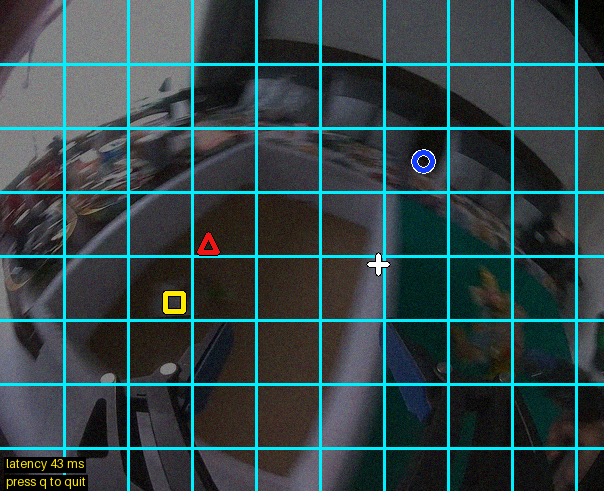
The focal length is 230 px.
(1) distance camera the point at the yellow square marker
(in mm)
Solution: 245 mm
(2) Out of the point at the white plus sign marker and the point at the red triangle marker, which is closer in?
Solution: The point at the white plus sign marker
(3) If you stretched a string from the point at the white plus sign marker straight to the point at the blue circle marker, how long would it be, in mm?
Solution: 1341 mm
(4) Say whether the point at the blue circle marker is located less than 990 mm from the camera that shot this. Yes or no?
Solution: No
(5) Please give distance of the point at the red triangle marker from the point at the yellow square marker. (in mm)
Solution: 120 mm
